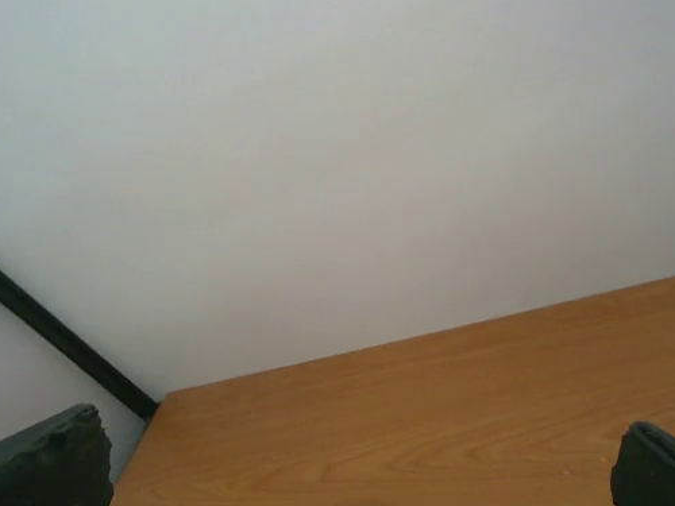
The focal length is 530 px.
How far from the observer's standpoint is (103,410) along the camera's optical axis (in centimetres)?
96.2

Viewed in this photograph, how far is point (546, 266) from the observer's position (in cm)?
62.7

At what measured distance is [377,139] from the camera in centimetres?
57.1

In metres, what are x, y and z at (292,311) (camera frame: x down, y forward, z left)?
(0.085, 0.777, 0.065)

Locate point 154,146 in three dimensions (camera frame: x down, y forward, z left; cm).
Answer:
(-12.8, 64.2, 21.9)

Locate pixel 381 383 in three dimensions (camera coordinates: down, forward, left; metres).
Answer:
(0.177, 0.714, -0.060)

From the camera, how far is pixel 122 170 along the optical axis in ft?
2.221

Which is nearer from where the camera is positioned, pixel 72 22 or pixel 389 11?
pixel 389 11

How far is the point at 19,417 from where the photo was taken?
2.775ft

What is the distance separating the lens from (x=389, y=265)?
0.681m

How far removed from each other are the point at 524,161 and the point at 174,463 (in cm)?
67.2

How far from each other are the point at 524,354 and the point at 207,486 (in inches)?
18.50

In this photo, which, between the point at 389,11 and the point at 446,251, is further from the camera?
the point at 446,251

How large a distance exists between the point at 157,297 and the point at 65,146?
0.862 feet

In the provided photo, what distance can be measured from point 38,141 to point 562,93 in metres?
0.619

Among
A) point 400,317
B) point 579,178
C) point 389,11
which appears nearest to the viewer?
point 389,11

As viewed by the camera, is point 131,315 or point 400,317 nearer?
point 400,317

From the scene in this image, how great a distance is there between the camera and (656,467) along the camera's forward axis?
0.079 m

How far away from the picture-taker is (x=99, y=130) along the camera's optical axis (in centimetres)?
64.4

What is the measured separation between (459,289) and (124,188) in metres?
0.453

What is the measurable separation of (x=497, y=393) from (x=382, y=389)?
0.534ft

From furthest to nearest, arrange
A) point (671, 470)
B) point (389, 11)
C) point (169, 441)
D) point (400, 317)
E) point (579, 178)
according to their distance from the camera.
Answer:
point (169, 441) → point (400, 317) → point (579, 178) → point (389, 11) → point (671, 470)

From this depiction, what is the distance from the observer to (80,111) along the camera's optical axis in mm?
632
